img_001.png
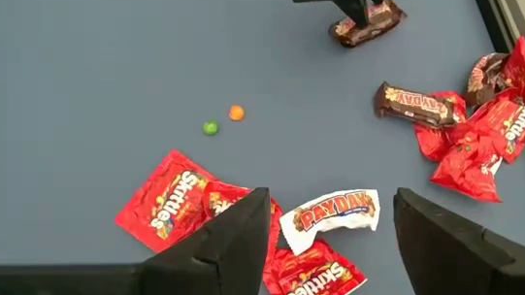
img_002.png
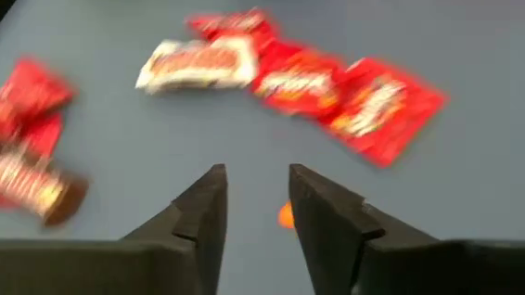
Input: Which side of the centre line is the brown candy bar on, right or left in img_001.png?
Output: right
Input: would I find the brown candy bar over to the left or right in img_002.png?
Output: left
